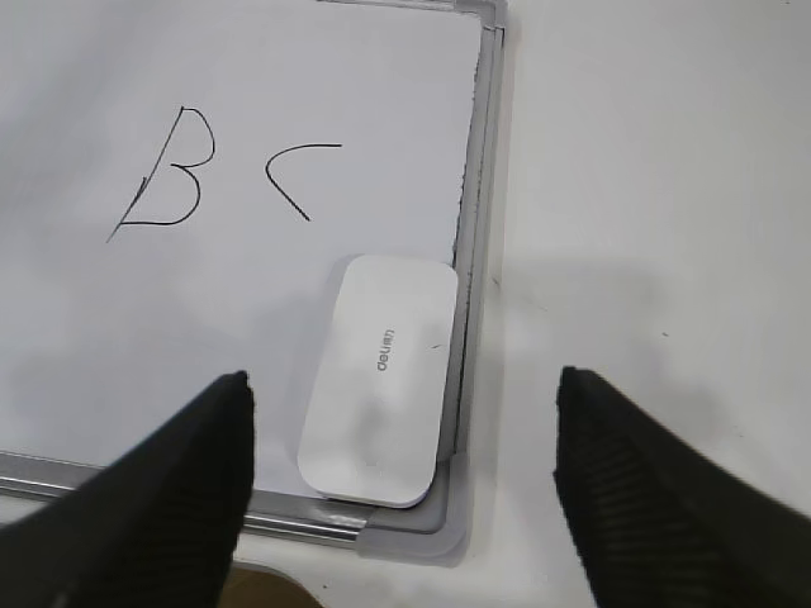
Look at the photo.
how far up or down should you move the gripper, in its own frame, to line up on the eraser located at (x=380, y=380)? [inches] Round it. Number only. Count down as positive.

4

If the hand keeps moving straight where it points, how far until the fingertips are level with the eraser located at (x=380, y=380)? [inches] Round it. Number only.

6

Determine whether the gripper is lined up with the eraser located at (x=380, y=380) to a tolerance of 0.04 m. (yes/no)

No

